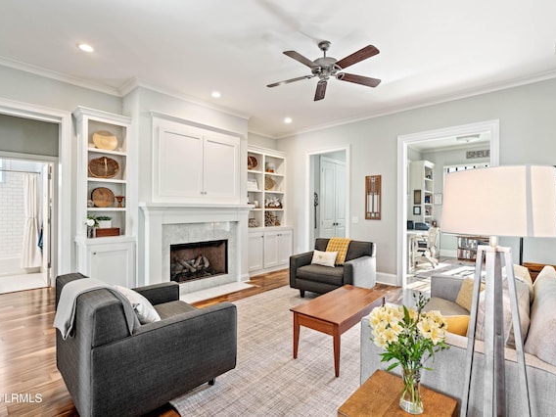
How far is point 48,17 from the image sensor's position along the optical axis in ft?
8.65

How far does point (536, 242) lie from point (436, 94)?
7.80 feet

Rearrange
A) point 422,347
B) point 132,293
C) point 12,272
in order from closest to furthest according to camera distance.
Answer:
point 422,347
point 132,293
point 12,272

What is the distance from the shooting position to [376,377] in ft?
4.93

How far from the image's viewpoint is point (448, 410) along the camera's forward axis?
1256 mm

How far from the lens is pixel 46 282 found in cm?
498

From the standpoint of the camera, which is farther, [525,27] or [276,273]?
[276,273]

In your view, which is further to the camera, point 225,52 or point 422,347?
point 225,52

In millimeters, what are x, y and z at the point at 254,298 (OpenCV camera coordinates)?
(-334, 1299, 4274)

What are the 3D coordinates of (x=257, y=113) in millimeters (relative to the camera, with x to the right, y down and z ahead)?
(-356, -1684, 5213)

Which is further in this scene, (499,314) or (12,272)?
(12,272)

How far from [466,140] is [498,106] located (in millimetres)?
3273

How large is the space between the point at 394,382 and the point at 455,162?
7.87m

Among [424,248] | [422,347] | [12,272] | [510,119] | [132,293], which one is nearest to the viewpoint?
[422,347]

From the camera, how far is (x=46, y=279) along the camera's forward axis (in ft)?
16.5

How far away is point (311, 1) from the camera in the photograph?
2408 millimetres

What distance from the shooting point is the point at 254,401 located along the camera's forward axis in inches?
78.8

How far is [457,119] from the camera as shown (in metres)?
4.36

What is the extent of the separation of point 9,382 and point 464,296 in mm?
3666

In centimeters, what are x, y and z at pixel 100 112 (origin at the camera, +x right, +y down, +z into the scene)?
(-230, -125, 383)

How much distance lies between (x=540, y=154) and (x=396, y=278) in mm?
2581

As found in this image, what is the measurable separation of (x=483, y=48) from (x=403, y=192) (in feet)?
7.41

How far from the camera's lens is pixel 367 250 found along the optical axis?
14.5 ft
